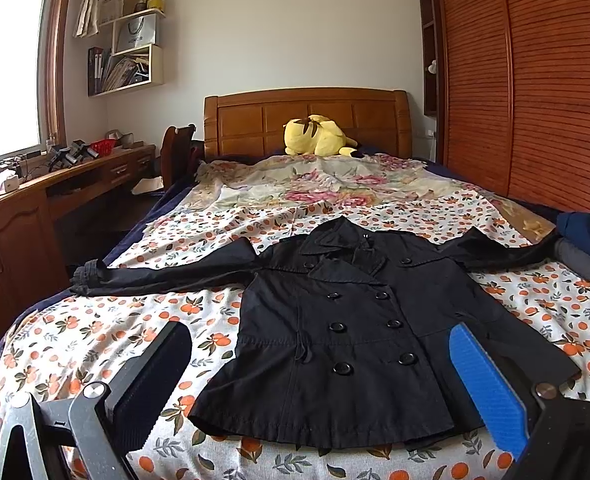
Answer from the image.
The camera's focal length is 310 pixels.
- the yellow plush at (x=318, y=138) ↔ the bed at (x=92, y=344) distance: 5.4 feet
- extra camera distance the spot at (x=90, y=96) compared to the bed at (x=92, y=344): 4.0 feet
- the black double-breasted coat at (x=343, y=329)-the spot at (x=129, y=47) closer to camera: The black double-breasted coat at (x=343, y=329)
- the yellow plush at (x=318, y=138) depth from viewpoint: 5.9 feet
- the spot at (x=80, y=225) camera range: 4.1 feet
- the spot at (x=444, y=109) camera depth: 5.3 feet
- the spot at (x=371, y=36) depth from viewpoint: 5.8 feet
